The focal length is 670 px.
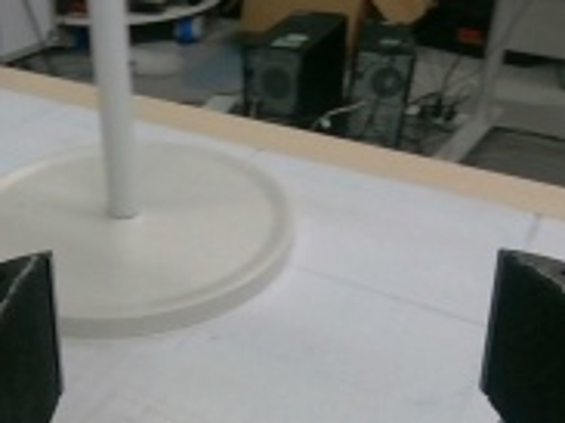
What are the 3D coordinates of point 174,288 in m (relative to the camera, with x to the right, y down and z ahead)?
(-0.056, 0.040, 0.340)

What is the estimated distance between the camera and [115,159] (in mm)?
382

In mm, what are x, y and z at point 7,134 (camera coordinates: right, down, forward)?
(-225, -64, 535)

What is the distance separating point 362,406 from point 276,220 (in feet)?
0.47

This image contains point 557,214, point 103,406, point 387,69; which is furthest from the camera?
point 387,69

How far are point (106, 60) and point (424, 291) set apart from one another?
8.23 inches

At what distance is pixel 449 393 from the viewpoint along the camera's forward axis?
302 millimetres

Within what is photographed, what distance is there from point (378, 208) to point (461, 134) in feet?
5.40

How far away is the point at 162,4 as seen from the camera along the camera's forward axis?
316.7 centimetres

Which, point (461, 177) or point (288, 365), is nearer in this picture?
point (288, 365)

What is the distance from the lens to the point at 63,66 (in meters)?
2.54

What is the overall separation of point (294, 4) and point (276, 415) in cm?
247.7

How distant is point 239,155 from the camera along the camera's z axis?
1.667 feet

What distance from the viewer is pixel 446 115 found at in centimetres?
225.6

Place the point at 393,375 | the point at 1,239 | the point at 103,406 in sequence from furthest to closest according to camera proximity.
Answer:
the point at 1,239 → the point at 393,375 → the point at 103,406

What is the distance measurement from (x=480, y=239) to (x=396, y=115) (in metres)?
1.55

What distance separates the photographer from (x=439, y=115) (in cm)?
225.8

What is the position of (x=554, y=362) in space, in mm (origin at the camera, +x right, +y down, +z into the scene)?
(36, 20, 93)

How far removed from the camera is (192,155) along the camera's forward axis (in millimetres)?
479

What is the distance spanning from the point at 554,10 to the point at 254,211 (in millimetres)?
1724

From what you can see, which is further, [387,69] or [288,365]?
[387,69]

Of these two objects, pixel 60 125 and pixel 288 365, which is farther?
pixel 60 125

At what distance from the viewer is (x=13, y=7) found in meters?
2.37
